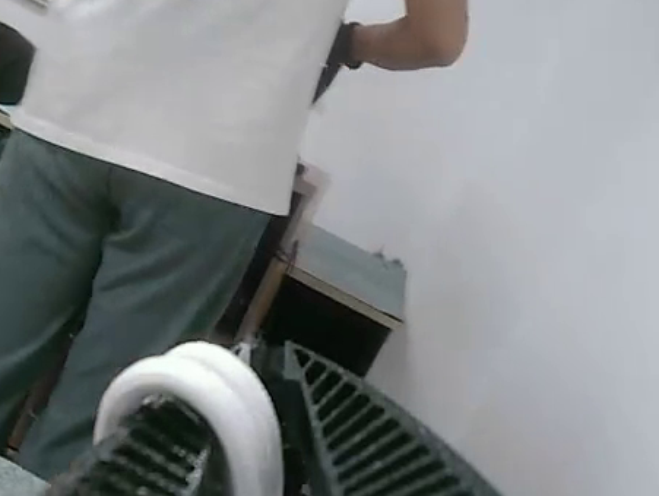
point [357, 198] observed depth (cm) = 165
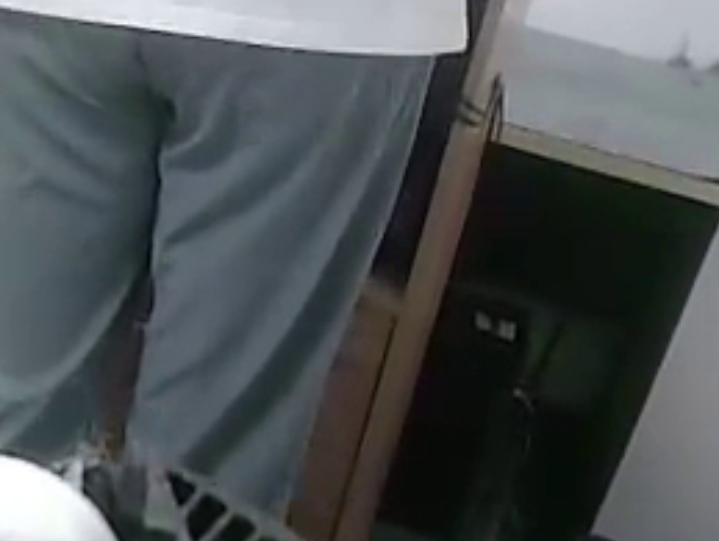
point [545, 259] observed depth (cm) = 155
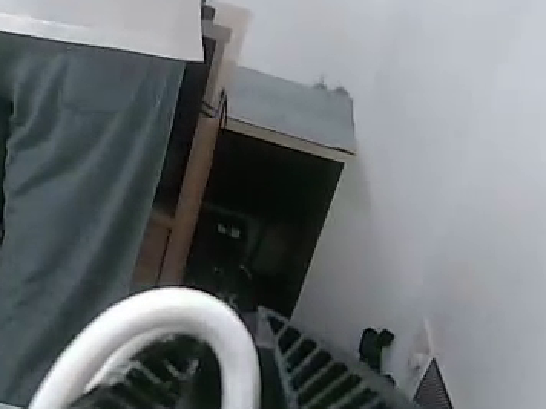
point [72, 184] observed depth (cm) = 78
